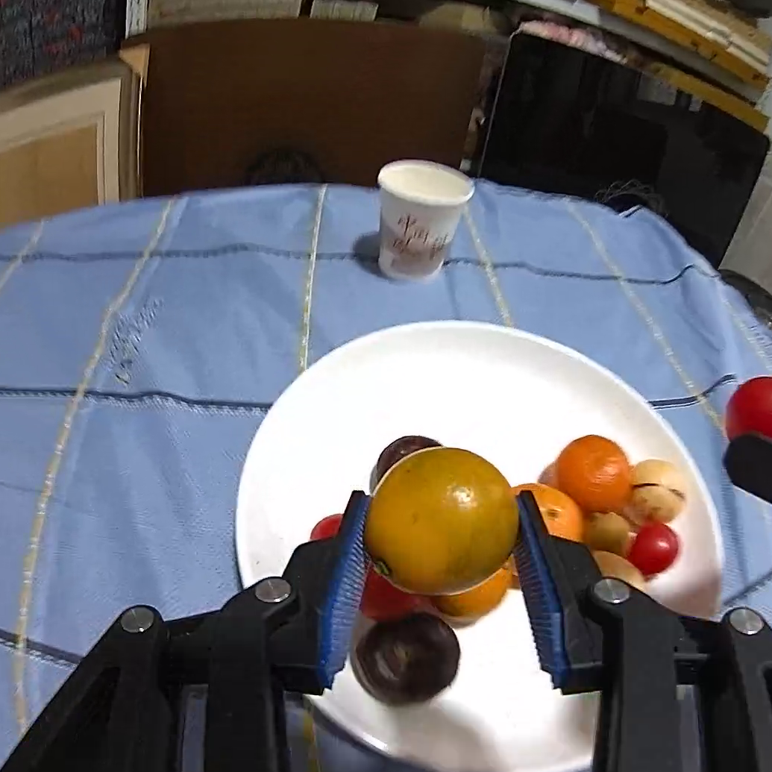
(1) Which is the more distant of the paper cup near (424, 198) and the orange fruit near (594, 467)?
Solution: the paper cup
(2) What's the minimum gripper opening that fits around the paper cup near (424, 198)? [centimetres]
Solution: 5.9 cm
